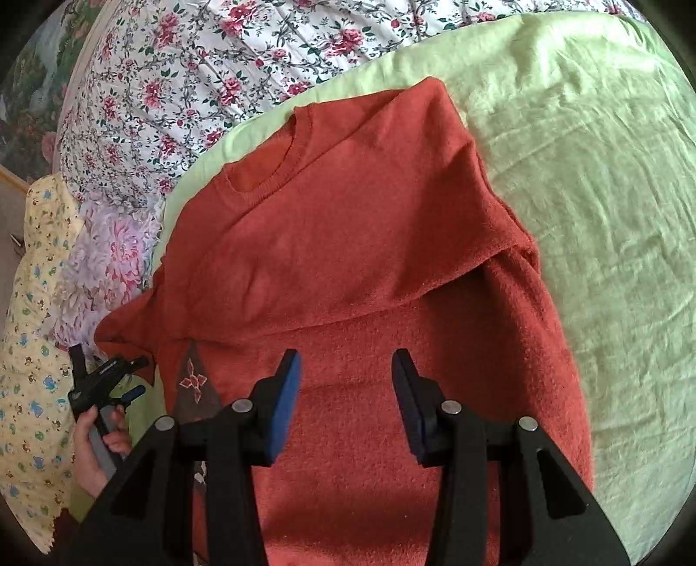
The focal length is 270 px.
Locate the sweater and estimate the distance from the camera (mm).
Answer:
(348,244), 215 mm

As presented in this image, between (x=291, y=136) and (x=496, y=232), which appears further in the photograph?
(x=291, y=136)

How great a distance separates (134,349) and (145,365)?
0.055 meters

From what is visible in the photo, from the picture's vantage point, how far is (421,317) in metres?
0.183

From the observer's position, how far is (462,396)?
150mm

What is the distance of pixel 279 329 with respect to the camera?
23.4 cm

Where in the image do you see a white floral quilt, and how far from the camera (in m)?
(196, 87), 0.271 m

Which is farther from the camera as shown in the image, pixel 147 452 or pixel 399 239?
pixel 399 239

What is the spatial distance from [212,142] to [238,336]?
1.165ft

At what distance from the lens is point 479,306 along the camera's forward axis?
0.160m

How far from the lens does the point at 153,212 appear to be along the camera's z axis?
470 mm

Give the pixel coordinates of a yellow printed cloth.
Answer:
[39, 370]

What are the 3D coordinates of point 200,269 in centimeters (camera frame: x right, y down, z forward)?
(-19.7, -2.6, 32.7)

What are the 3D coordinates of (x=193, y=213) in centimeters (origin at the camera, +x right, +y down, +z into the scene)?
(-24.0, -11.9, 36.4)

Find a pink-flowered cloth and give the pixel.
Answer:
(109, 261)

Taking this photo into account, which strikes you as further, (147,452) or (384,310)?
(384,310)

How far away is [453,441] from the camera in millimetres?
61

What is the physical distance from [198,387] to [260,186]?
25.6 centimetres

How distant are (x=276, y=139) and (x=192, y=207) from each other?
0.592ft

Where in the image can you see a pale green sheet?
(587,218)

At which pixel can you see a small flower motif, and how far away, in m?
(194, 385), 0.271 m

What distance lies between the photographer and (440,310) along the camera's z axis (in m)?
0.177

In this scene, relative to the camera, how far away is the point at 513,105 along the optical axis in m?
0.181
